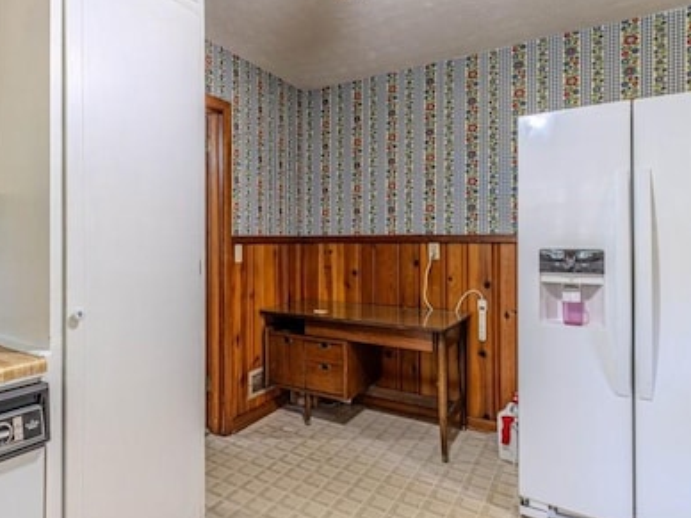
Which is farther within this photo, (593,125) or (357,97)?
(357,97)

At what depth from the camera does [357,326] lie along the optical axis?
2985 mm

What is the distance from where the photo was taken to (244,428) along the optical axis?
3.07m

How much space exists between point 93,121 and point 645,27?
9.83 feet

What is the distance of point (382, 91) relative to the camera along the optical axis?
3.60 metres

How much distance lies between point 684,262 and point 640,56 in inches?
62.0

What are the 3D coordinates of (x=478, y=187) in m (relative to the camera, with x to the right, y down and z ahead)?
(0.82, -0.46, 3.35)

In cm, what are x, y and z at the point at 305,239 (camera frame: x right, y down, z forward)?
(-33, -15, 375)

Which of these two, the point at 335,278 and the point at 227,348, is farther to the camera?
the point at 335,278

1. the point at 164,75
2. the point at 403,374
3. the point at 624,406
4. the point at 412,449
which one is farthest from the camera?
the point at 403,374

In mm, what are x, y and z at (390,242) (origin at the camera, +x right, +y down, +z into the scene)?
(289, -114, 3550)

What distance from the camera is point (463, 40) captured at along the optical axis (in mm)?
3076

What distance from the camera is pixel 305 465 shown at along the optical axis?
8.67ft

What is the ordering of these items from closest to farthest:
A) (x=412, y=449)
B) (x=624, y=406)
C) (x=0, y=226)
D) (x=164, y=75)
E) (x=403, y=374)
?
1. (x=0, y=226)
2. (x=164, y=75)
3. (x=624, y=406)
4. (x=412, y=449)
5. (x=403, y=374)

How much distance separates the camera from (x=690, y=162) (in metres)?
1.99

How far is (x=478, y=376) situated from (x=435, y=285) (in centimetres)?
63

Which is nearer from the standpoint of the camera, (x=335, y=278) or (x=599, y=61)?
(x=599, y=61)

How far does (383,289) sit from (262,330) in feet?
3.00

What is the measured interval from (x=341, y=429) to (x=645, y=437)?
1.64 metres

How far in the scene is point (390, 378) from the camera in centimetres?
358

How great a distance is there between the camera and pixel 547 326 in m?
2.21

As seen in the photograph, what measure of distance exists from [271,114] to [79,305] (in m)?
2.48

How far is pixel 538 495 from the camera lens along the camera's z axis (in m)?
2.24
